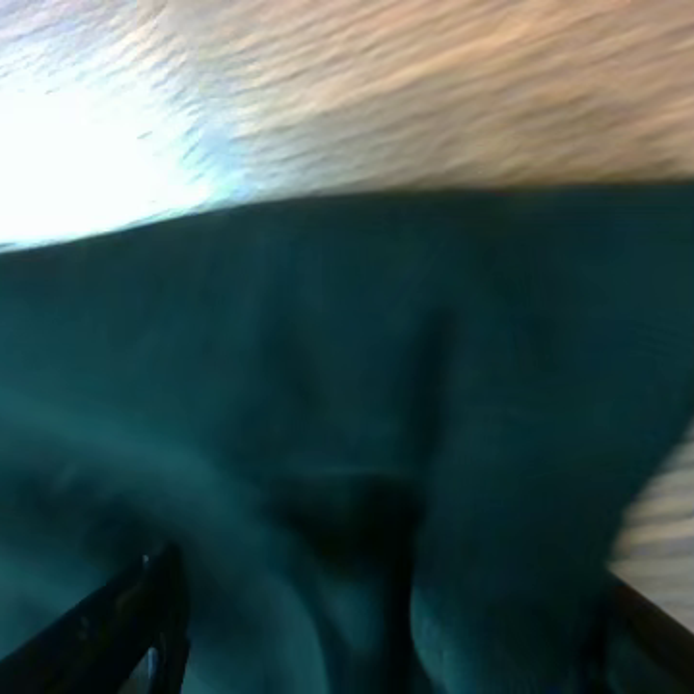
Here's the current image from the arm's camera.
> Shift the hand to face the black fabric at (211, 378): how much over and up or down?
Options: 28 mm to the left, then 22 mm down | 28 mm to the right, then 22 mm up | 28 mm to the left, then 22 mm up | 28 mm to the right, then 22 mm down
28 mm to the left, then 22 mm up
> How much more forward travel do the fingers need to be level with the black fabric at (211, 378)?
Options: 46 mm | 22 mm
22 mm
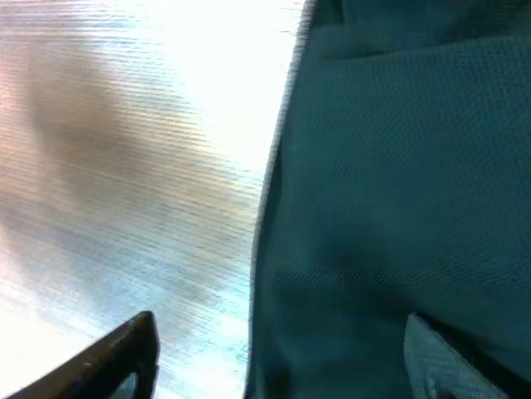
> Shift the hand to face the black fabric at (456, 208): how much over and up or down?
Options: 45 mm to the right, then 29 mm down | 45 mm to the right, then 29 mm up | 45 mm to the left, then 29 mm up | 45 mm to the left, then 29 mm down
45 mm to the right, then 29 mm up
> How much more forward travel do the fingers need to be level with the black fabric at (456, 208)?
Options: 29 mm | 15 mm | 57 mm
15 mm
